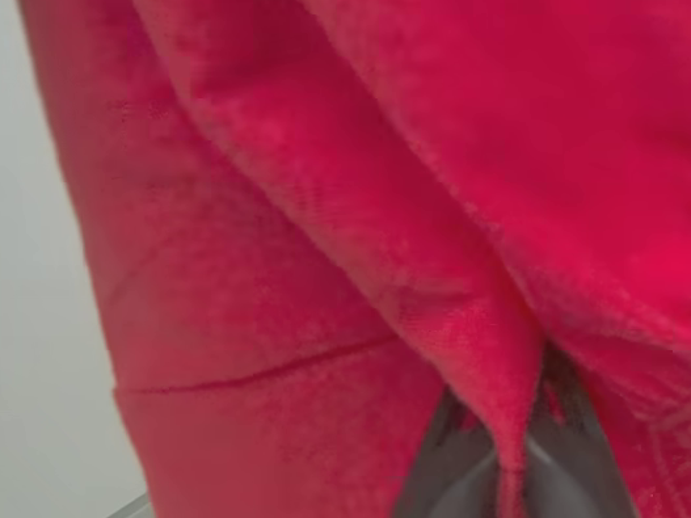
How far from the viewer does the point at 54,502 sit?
68.8cm

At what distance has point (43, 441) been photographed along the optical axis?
678 millimetres

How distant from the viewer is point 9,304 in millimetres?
641

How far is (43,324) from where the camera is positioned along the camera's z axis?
66.2 cm
